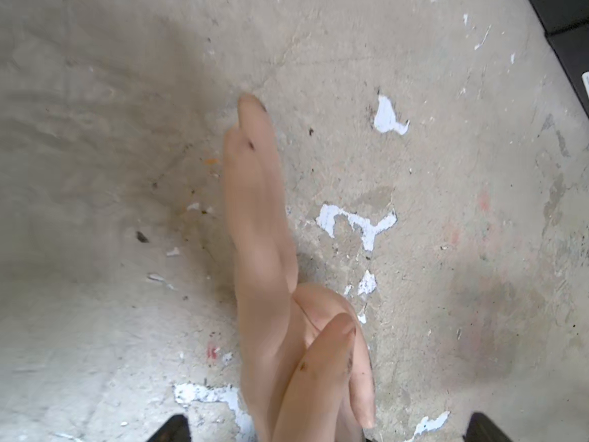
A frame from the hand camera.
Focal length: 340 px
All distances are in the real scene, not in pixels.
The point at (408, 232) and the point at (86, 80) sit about 7 inches from each other.
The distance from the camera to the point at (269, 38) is 7 inches.
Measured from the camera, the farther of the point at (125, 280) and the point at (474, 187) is the point at (474, 187).
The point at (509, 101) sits 11 inches from the camera.
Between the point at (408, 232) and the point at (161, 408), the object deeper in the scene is the point at (408, 232).
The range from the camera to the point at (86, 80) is 5 inches.
